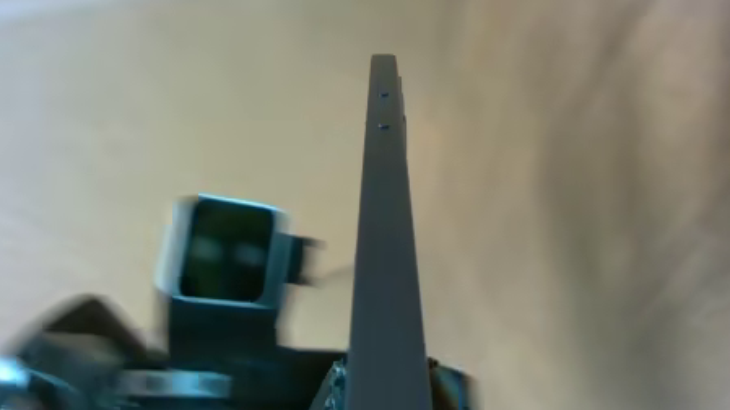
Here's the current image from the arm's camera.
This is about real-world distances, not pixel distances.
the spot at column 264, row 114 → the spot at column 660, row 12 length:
362 mm
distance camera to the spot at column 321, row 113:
539 mm
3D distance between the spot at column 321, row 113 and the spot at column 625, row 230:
320 mm
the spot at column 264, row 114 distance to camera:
517 mm
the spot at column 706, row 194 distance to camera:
252 mm
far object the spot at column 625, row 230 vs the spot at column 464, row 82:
the spot at column 464, row 82
